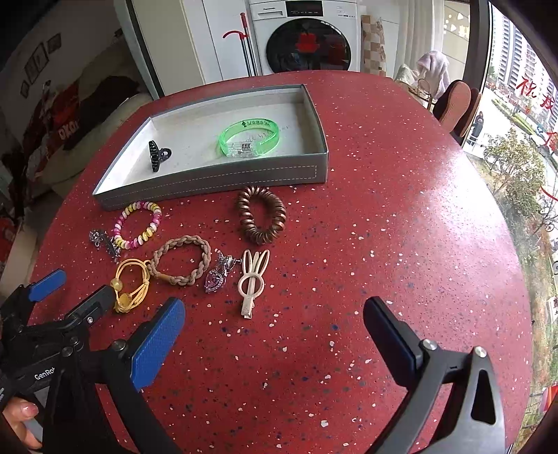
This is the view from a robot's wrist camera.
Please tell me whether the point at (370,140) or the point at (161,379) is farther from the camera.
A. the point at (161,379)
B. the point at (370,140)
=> B
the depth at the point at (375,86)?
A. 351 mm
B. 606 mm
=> A
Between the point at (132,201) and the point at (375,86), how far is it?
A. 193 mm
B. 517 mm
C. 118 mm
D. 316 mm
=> B
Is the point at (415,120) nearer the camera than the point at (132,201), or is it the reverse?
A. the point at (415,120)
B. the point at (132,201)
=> B
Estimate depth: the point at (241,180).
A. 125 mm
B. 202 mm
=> B
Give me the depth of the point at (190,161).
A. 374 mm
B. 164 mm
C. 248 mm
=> C
